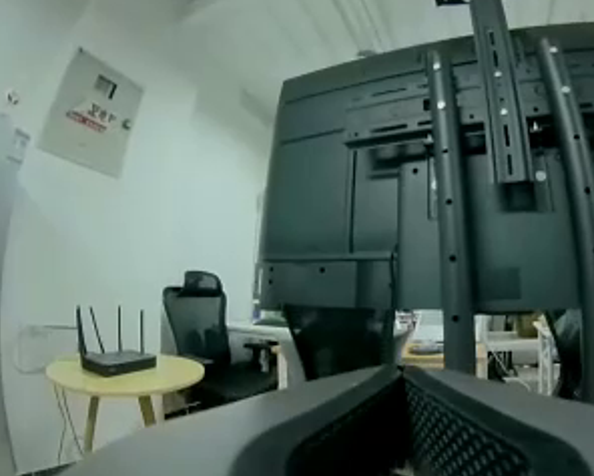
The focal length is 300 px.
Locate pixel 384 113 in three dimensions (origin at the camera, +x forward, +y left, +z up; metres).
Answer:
(0.570, -0.167, 0.255)

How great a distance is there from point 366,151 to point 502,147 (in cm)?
32.1

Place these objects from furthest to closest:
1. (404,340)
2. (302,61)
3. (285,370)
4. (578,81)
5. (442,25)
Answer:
(302,61), (442,25), (285,370), (404,340), (578,81)

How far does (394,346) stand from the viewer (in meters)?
1.054

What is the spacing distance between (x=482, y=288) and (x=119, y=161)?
1.835m

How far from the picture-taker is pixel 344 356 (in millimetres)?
1156

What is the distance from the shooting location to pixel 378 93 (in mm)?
593

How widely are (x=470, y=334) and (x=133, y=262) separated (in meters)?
1.785

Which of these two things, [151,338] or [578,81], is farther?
[151,338]

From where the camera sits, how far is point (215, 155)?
242.7 centimetres

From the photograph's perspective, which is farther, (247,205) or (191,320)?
(247,205)

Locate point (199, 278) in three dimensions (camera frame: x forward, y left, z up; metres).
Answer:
(2.097, 0.653, -0.265)

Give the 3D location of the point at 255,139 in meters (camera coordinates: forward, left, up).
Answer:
(2.895, 0.414, 0.924)

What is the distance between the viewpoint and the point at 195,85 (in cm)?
208.4

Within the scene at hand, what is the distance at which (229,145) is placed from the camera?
2.576m

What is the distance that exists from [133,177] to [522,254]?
1.888 m

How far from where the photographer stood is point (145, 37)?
1697 millimetres

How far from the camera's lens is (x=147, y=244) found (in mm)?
1809

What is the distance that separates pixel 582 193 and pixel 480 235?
0.194 meters

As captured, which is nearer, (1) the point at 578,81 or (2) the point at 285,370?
(1) the point at 578,81

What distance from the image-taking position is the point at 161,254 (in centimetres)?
189.2

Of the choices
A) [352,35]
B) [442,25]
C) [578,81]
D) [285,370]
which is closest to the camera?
[578,81]

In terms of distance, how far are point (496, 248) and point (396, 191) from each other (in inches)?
9.60
